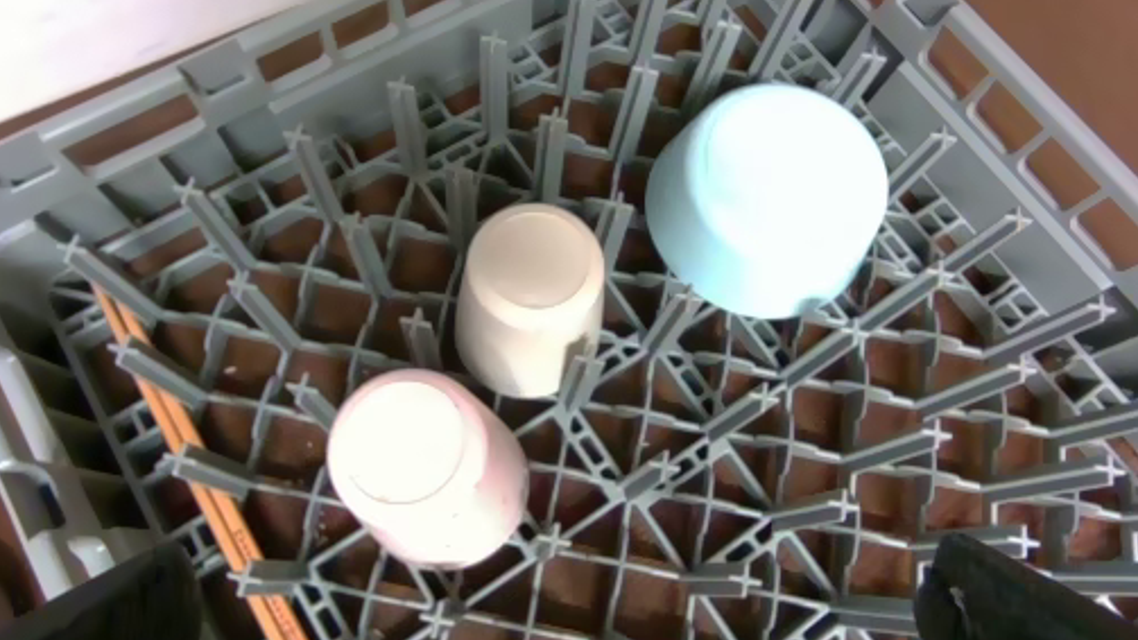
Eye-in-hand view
Turning the picture 90 degrees anticlockwise into portrait, which half would hold the grey rack seen at (37,229), the bottom or top?
(1) top
(2) bottom

(2)

Which way would a fan aimed from the white cup seen at (528,297) at the chopsticks seen at (229,530) push the air, right or left as seen by the camera?
(1) left
(2) right

(1)

To move the chopsticks seen at (229,530) to the centre of the picture, should it be slid right or left?
(1) right
(2) left

(1)

